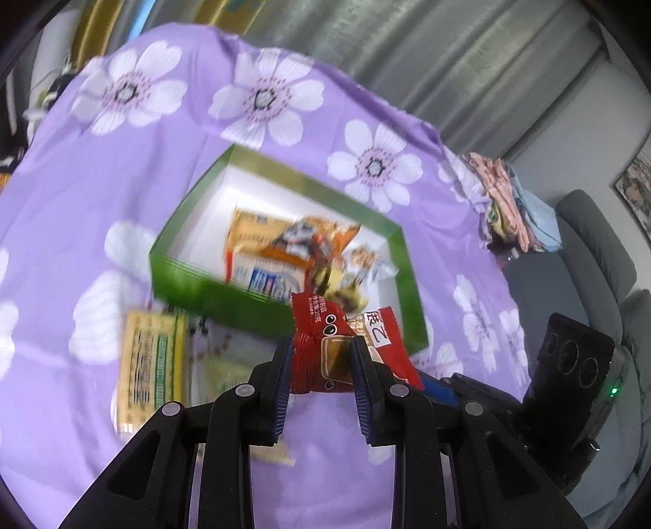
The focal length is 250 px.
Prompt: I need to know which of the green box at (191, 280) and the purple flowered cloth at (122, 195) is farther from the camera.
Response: the purple flowered cloth

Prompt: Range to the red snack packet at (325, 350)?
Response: 12.6 cm

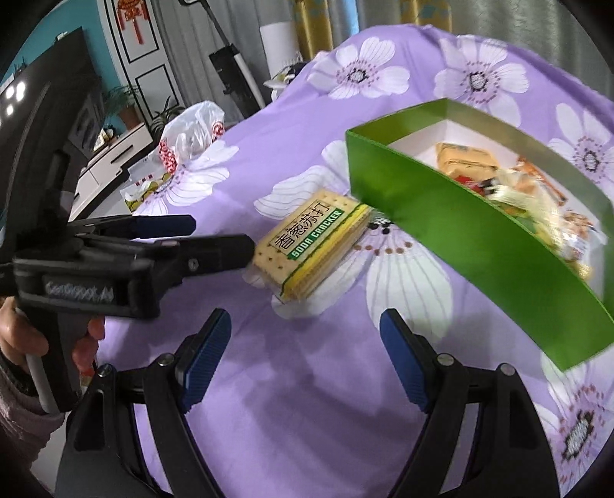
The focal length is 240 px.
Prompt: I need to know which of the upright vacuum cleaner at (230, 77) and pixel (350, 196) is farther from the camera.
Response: the upright vacuum cleaner at (230, 77)

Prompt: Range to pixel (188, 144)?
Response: 60.4 cm

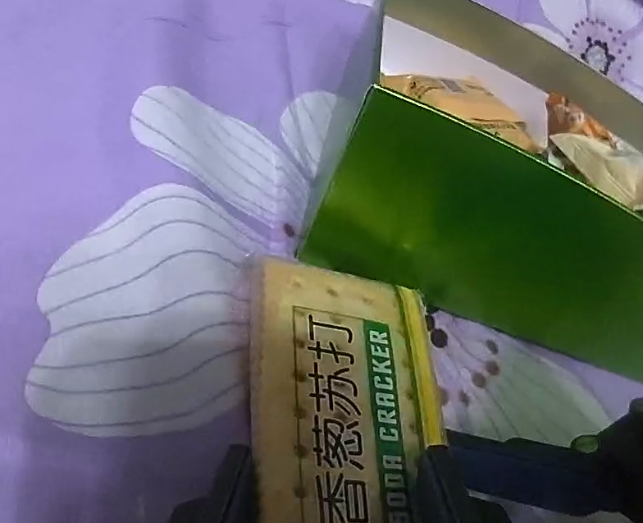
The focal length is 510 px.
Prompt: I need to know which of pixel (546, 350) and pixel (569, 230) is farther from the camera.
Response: pixel (546, 350)

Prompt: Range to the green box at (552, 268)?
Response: 16.0 cm

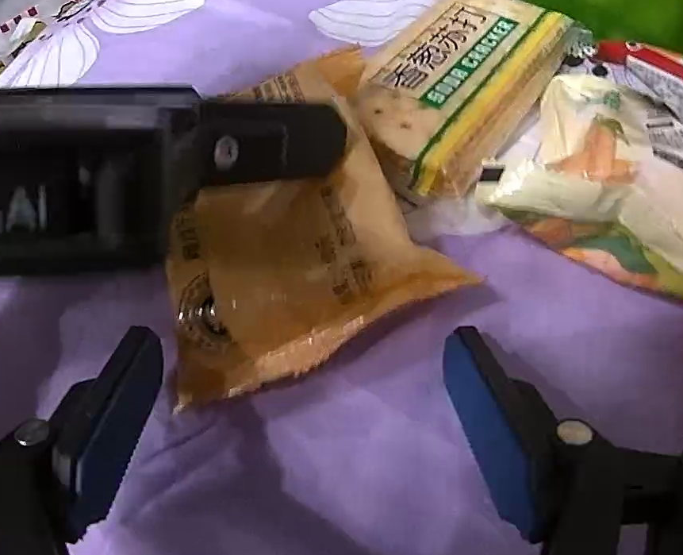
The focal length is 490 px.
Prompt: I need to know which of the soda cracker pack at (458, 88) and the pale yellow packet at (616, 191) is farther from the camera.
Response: the soda cracker pack

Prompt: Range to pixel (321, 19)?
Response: 20.1 cm

